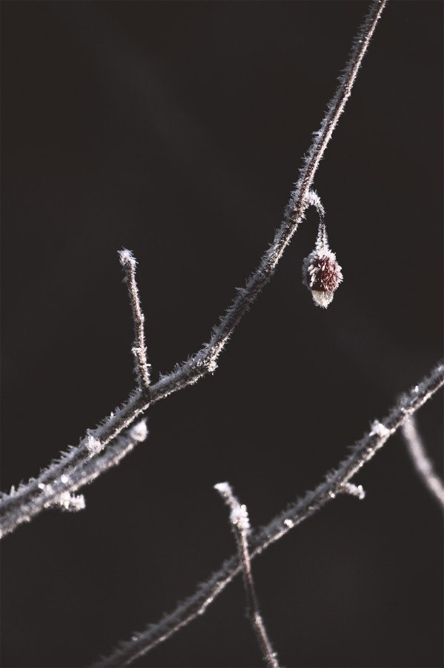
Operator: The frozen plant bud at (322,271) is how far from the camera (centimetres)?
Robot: Roughly 21.8 cm.
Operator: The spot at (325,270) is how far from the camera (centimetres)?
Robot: Roughly 21.8 cm.
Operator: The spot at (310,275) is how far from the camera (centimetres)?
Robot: Roughly 21.9 cm.
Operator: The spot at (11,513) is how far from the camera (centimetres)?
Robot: Roughly 19.8 cm.
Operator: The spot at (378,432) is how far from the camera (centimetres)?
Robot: Roughly 21.6 cm.
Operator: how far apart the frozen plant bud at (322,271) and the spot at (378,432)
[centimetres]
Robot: Roughly 4.1 cm.
